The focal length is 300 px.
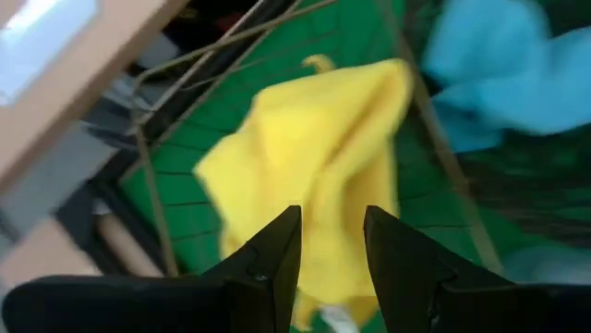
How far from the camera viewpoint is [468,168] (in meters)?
0.317

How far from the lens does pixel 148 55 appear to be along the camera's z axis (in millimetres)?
401

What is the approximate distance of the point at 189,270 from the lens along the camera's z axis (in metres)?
0.348

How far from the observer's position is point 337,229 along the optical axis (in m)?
0.181

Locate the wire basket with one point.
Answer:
(147, 162)

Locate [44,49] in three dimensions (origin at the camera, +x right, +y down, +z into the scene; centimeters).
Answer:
(-34.6, -16.4, 40.4)

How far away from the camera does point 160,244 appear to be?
1.144 feet

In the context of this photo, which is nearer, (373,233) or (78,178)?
(373,233)

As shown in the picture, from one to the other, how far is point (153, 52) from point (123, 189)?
0.611 ft

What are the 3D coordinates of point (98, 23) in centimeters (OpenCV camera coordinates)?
(-27.0, -19.7, 39.9)

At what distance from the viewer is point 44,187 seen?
0.382m

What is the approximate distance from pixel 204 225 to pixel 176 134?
0.388 ft

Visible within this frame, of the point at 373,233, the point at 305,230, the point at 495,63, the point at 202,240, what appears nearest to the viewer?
the point at 373,233

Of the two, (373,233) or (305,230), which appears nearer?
(373,233)

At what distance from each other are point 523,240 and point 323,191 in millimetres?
258

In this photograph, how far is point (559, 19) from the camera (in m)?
0.325

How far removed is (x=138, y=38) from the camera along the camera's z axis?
0.393m

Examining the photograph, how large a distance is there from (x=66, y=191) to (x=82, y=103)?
11.7cm
